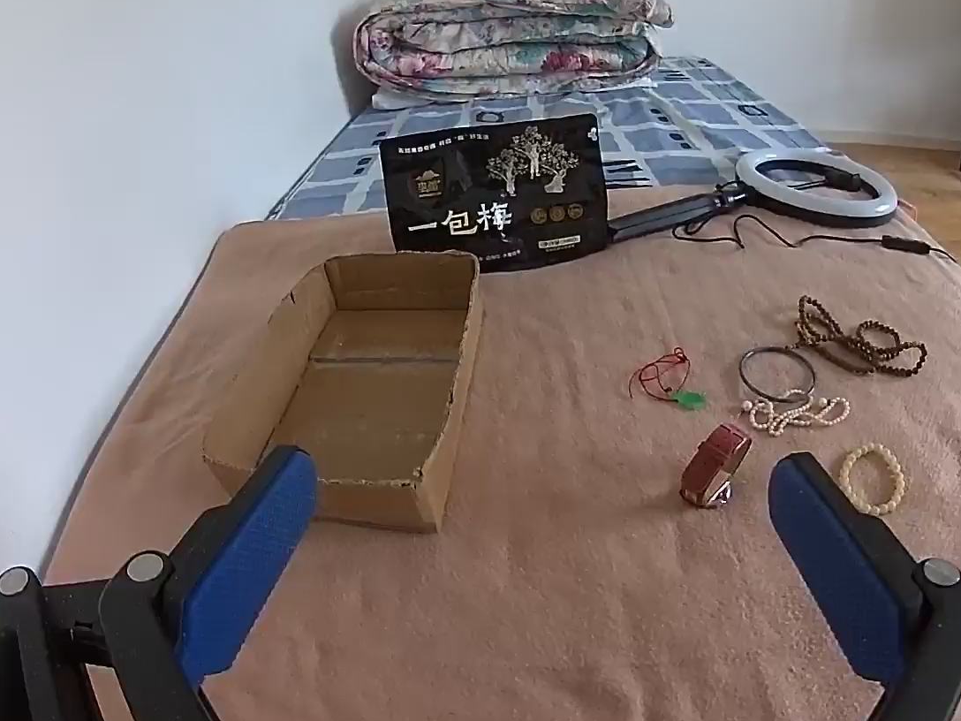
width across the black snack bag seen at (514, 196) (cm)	15.6
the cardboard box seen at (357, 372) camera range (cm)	45.6
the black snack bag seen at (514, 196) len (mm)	232
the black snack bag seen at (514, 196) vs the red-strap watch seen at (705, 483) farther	black snack bag
